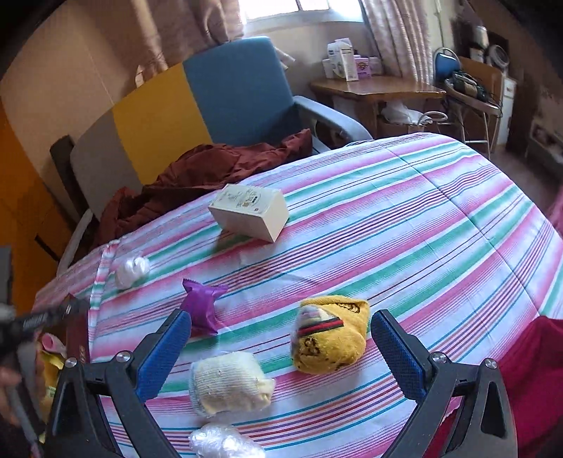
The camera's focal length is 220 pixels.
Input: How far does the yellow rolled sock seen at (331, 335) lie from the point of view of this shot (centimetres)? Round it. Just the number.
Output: 15
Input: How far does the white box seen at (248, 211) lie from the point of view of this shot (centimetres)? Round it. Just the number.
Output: 26
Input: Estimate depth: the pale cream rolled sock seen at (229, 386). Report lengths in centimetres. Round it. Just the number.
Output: 15
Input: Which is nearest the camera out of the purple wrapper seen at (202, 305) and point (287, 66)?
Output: purple wrapper seen at (202, 305)
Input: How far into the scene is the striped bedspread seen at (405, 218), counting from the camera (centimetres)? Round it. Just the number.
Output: 26
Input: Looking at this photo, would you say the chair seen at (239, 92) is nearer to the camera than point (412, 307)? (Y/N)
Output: N
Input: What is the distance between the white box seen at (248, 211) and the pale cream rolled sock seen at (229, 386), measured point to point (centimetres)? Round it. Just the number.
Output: 20
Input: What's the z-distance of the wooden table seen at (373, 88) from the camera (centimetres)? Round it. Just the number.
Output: 64
